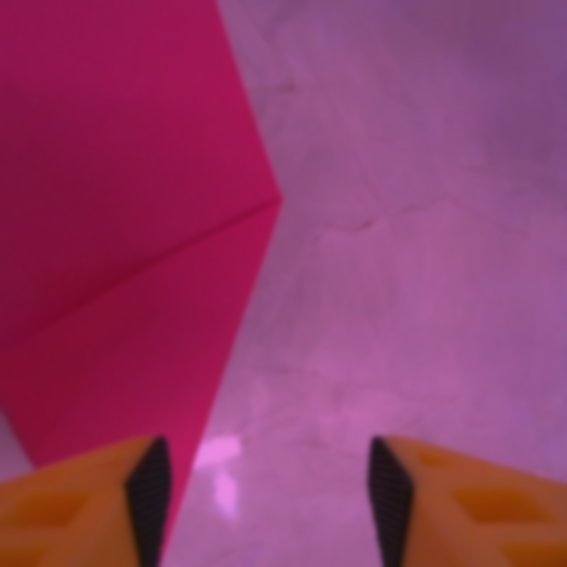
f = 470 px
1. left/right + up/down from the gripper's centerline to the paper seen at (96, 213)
4.5 cm to the left, then 3.6 cm up.
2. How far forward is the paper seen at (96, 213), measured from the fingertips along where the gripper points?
4.8 cm.
